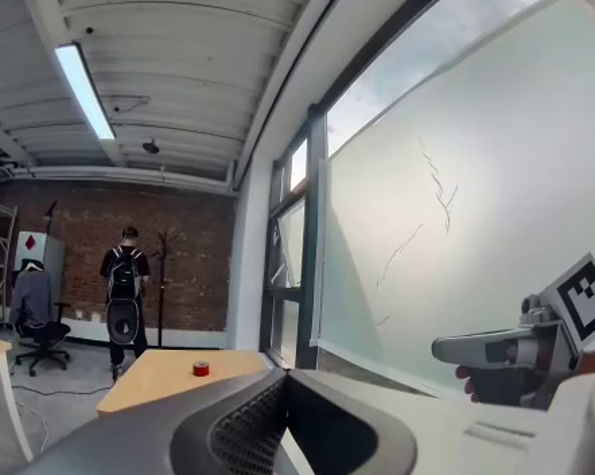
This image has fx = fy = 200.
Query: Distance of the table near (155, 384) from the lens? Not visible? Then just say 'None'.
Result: 0.516 metres
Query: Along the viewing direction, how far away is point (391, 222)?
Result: 0.866 metres
